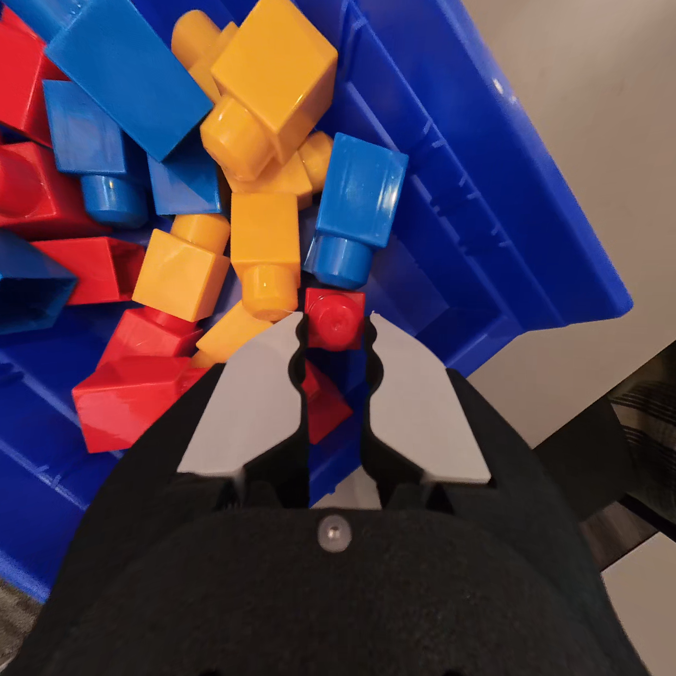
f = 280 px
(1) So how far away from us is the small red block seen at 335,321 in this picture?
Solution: 12.9 cm
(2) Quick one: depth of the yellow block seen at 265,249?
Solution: 13.2 cm
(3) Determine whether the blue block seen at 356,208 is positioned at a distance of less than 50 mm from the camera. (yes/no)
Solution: No
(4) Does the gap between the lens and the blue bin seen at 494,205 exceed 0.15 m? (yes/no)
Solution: No
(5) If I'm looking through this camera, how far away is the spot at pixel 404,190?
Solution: 14.1 cm
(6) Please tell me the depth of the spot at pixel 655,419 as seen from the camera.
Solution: 30.8 cm
